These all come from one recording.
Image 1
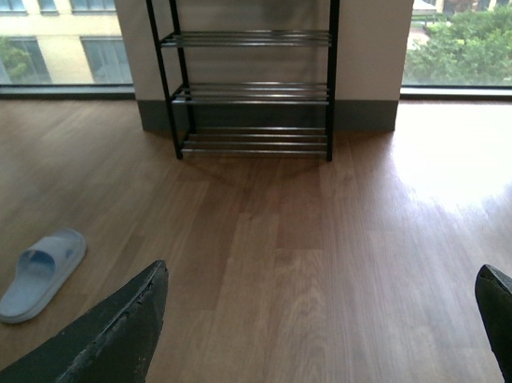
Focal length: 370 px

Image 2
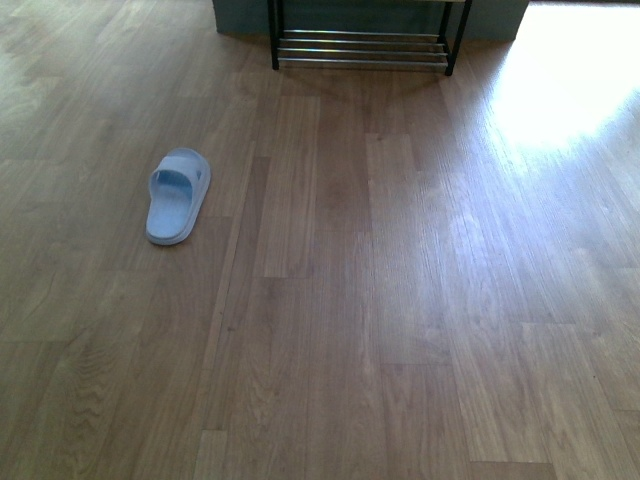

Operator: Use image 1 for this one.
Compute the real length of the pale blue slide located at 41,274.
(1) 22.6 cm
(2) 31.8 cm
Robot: 1
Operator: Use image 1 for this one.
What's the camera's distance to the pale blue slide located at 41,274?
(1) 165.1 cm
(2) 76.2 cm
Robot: 2
